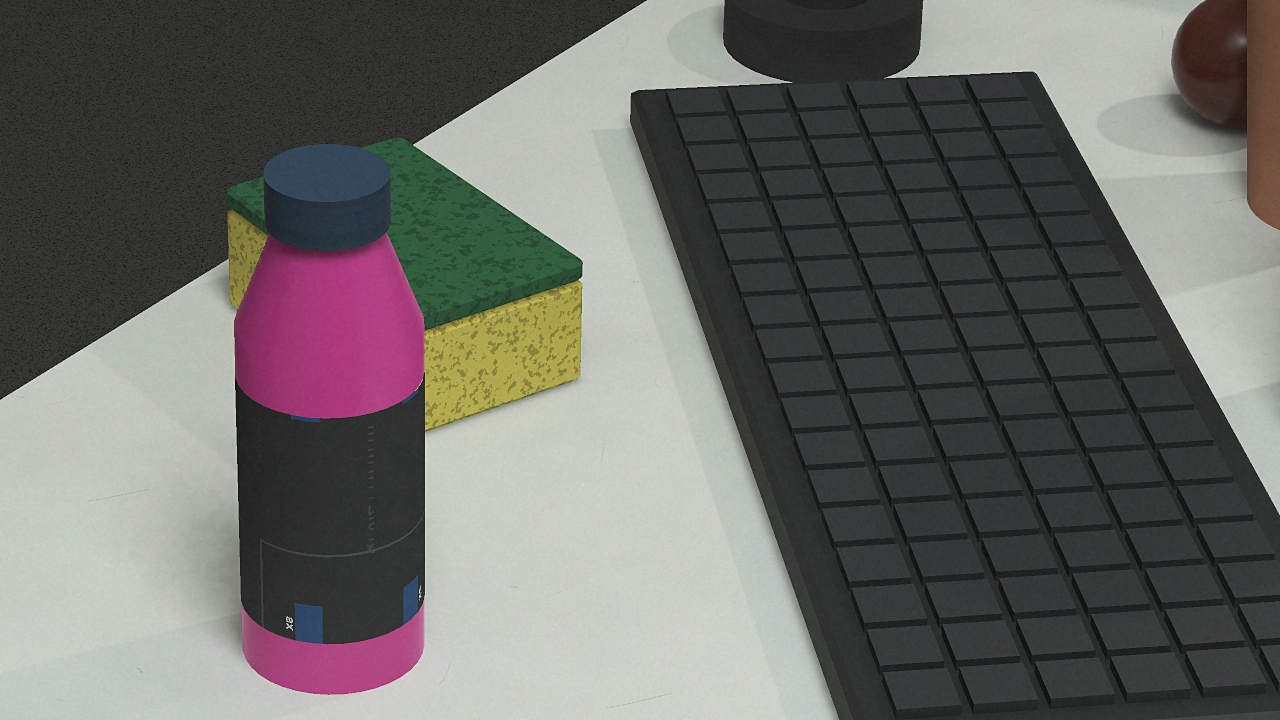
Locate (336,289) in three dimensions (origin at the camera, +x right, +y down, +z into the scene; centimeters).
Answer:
(-7.1, -1.7, 98.0)

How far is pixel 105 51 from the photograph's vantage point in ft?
10.507

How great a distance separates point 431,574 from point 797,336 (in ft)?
0.460

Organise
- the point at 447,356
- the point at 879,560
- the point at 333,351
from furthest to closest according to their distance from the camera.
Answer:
the point at 447,356 > the point at 879,560 > the point at 333,351

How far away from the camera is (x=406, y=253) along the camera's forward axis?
114.7cm

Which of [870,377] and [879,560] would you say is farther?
[870,377]

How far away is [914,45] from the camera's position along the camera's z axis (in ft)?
4.422

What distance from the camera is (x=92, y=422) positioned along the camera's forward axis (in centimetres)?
114.0

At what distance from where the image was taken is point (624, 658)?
1046 millimetres

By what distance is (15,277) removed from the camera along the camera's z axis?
9.469 ft

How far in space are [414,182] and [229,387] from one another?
0.081m

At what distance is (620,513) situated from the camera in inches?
43.52

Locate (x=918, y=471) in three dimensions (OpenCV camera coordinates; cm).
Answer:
(7.3, 2.9, 109.5)

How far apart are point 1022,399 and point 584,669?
0.529 ft

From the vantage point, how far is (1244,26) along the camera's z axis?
1289mm

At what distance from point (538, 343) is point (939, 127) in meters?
0.184

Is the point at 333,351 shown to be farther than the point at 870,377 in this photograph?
No
